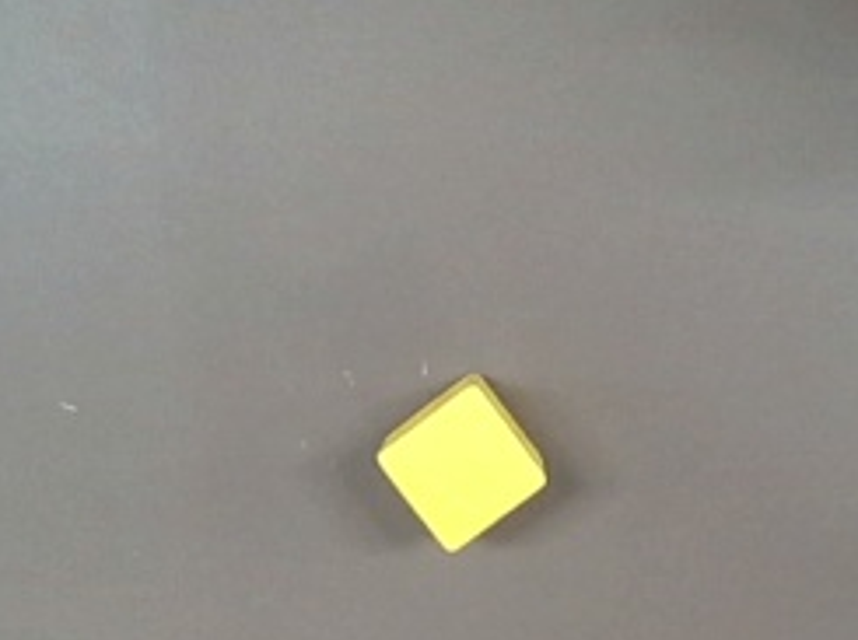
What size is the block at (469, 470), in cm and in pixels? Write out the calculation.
Real size ≈ 5.3 cm
Endpoints: (421, 409), (505, 517)
Size in the image = sqrt((505 - 421)^2 + (517 - 409)^2) = 137 px
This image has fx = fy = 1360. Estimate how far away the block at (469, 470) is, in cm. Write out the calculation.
Depth = focal length * real size / size in the image = 1360 * 5.3 / 137 = 52.6 cm
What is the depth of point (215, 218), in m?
0.562
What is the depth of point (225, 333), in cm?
57.1
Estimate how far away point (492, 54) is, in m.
0.548
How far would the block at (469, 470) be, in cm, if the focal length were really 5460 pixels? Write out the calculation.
Depth = focal length * real size / size in the image = 5460 * 5.3 / 137 = 211.2 cm
